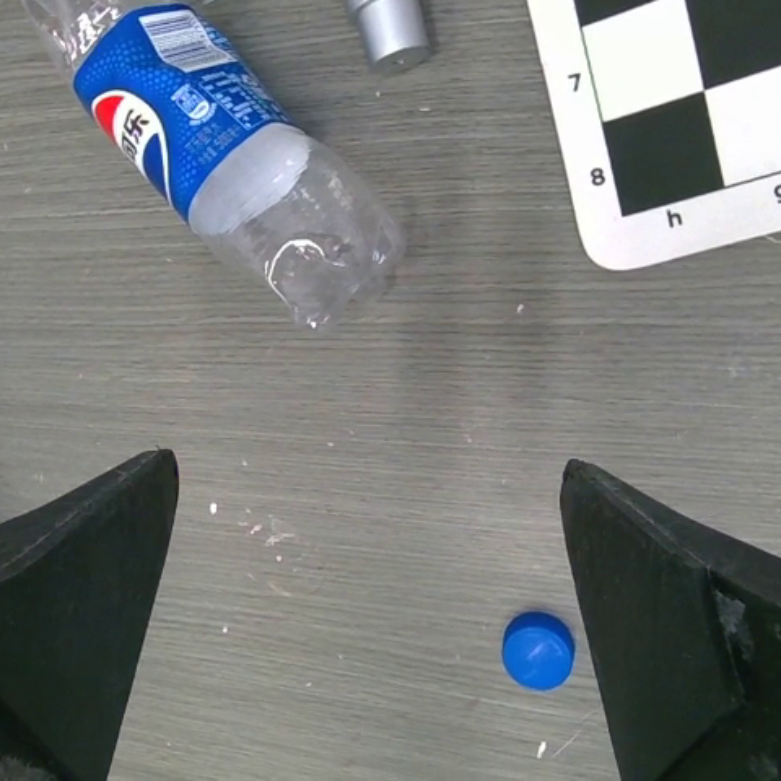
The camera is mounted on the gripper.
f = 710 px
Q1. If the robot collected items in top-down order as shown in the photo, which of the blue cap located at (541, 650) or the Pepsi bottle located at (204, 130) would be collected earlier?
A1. the Pepsi bottle

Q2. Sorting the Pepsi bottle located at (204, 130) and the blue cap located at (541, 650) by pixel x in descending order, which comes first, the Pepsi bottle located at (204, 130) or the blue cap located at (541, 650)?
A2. the blue cap

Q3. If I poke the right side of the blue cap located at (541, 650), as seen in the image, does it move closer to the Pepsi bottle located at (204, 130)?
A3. yes

